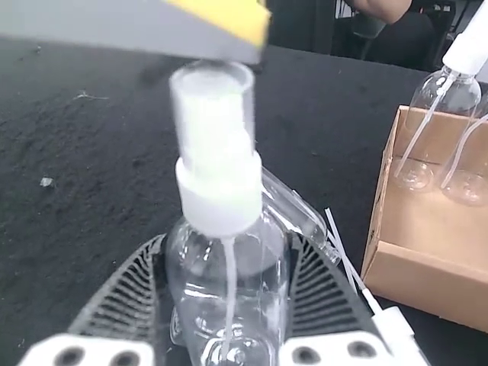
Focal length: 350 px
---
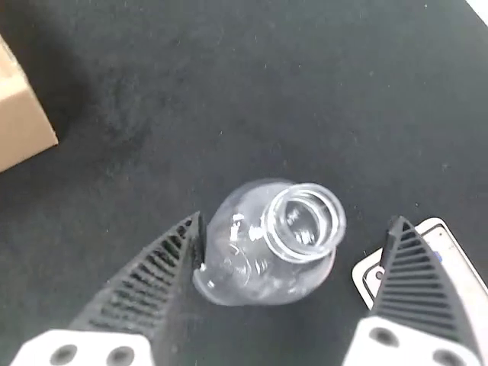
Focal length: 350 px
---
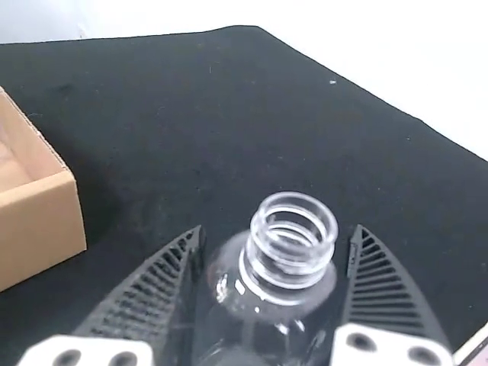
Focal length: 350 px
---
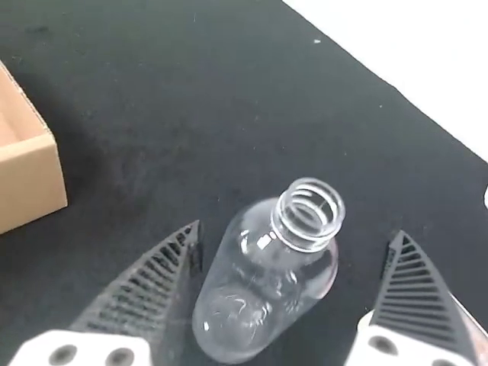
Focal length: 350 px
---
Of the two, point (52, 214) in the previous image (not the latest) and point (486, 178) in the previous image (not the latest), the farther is point (486, 178) in the previous image (not the latest).
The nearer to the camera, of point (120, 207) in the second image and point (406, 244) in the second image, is point (406, 244) in the second image.
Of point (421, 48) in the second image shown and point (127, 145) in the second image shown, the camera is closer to point (127, 145) in the second image shown.
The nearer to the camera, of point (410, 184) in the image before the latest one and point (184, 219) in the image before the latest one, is point (184, 219) in the image before the latest one.
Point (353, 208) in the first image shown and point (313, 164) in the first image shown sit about 2.1 inches from each other.
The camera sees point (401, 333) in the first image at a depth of 8.2 inches.
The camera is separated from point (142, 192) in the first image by 11.5 inches.
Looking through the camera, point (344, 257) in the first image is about 9.6 inches away.
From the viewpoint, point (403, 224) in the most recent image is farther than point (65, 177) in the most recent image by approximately 1.7 inches.
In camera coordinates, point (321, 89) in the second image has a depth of 9.8 inches.
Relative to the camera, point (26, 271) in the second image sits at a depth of 6.7 inches.
